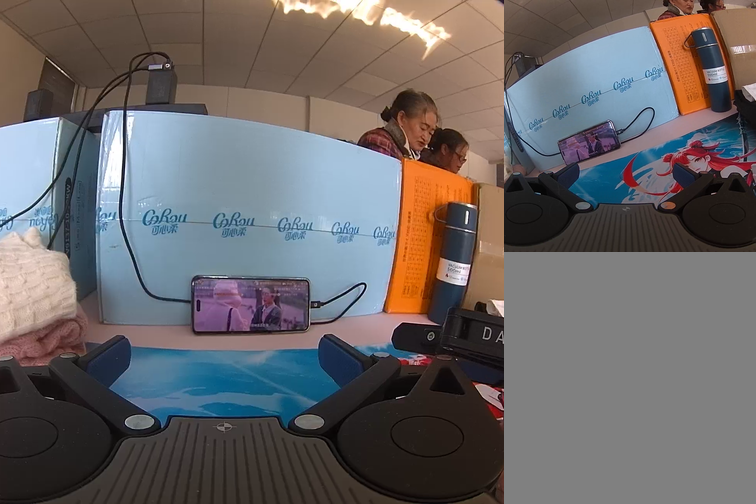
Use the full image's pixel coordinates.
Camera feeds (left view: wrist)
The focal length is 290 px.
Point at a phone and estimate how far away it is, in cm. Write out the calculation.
Location: (250, 304)
Edges: (251, 277), (251, 333)
Apparent size = 333 - 277 = 56 px
Physical size ≈ 7.3 cm
Distance = focal length * physical size / apparent size = 290 * 7.3 / 56 = 37.8 cm
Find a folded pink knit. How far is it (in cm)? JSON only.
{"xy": [46, 338], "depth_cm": 21.3}
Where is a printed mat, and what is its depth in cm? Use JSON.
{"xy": [225, 380], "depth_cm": 26.0}
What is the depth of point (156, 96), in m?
0.367
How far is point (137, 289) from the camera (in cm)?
35.3
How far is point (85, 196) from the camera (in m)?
0.412
